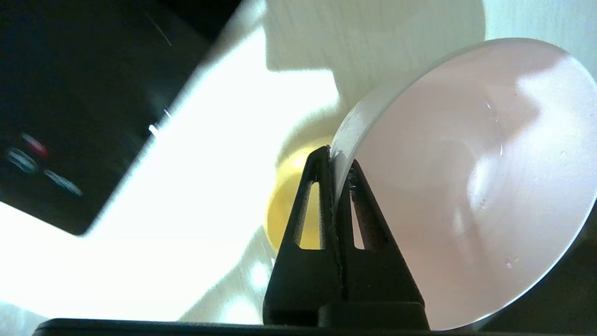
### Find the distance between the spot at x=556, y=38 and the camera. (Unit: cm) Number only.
28.3

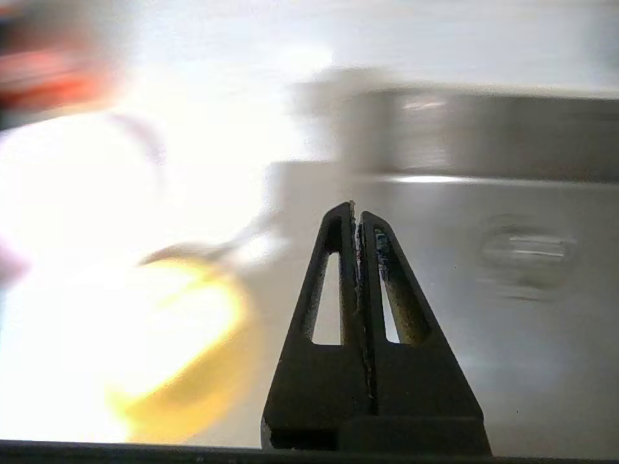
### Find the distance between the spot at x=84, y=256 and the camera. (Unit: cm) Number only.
34.5

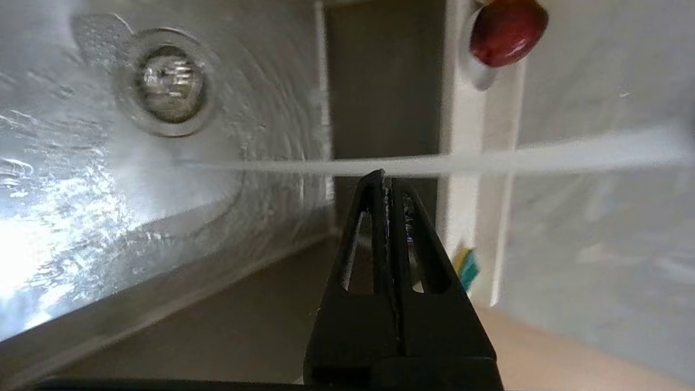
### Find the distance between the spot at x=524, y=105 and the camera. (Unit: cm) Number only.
52.8

